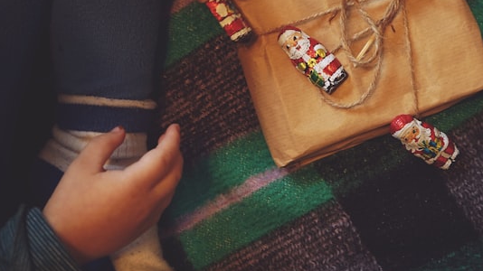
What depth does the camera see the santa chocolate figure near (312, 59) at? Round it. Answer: That's 23 inches.
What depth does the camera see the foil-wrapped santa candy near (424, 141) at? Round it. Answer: That's 24 inches.
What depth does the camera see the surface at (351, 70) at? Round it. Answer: That's 24 inches.
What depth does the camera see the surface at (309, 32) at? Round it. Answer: That's 24 inches.
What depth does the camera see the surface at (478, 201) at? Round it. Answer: That's 25 inches.
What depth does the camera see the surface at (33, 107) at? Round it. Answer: That's 24 inches.
